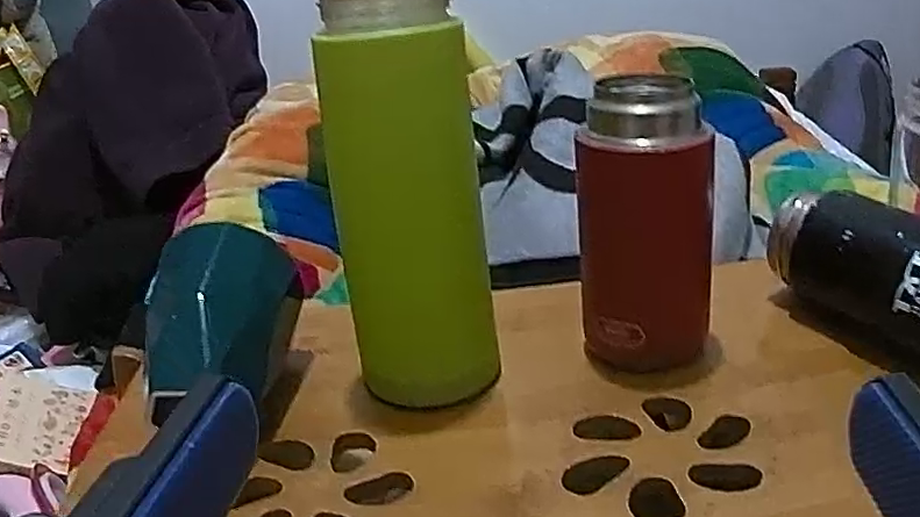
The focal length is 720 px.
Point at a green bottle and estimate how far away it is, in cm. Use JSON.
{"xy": [390, 43], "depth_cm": 24.8}
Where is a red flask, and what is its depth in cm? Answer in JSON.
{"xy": [648, 148], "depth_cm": 27.9}
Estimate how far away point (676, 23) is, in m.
1.85
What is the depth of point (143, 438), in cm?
26.3
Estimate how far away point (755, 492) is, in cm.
23.4
